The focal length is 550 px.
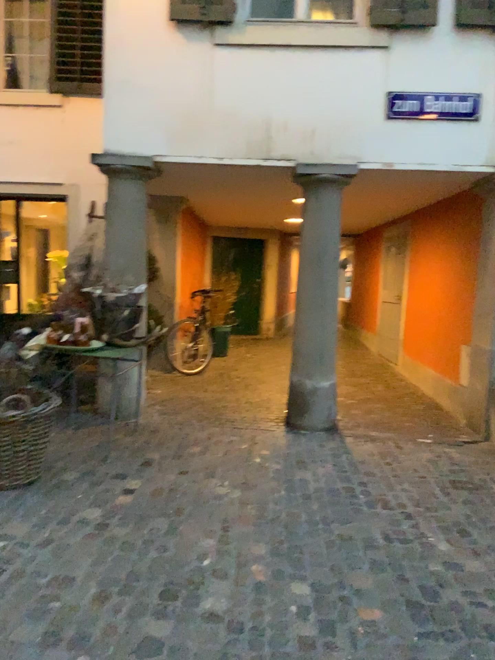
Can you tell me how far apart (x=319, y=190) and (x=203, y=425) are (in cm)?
225

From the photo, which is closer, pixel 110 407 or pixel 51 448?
pixel 51 448

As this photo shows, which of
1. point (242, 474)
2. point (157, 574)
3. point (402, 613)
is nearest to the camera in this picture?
point (402, 613)

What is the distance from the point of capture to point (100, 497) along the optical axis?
3096mm

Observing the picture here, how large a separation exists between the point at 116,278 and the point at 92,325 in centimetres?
88

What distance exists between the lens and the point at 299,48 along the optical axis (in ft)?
14.5

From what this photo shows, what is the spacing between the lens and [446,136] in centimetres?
445

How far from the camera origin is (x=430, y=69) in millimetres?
4410

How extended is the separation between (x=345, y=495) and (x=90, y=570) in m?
1.62

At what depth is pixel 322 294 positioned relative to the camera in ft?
15.2

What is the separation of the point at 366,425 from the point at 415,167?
227 centimetres

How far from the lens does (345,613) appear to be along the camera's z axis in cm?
218

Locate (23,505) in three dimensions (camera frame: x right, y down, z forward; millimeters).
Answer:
(-1210, 990, 2961)

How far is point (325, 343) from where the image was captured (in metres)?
4.77

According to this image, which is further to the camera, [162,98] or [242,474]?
[162,98]

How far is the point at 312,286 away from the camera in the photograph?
4.62 meters

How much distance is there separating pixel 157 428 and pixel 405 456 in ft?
6.52

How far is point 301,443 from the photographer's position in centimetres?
433

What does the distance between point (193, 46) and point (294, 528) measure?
3.76 meters

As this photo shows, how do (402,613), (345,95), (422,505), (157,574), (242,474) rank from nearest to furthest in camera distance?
(402,613), (157,574), (422,505), (242,474), (345,95)

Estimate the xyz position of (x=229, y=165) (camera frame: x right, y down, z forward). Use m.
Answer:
(-0.14, -1.31, 4.52)

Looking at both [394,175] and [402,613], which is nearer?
[402,613]

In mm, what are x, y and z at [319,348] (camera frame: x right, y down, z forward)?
(634, 219, 4730)
